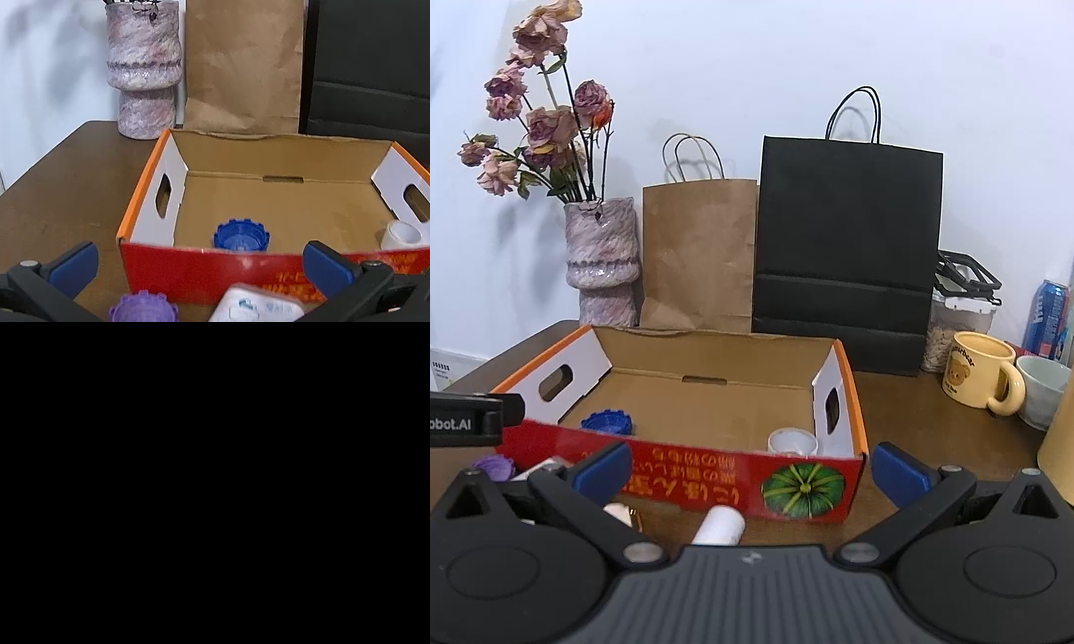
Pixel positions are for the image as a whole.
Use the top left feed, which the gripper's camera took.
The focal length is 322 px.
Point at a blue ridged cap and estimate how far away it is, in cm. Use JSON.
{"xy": [241, 235], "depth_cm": 32.1}
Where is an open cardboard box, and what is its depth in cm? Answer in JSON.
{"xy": [294, 267], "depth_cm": 22.5}
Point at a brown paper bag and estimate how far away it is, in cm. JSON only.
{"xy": [243, 63], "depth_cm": 52.6}
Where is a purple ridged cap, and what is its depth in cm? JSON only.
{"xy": [144, 315], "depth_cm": 22.5}
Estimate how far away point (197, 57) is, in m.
0.554
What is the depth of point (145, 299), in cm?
23.8
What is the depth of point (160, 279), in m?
0.240
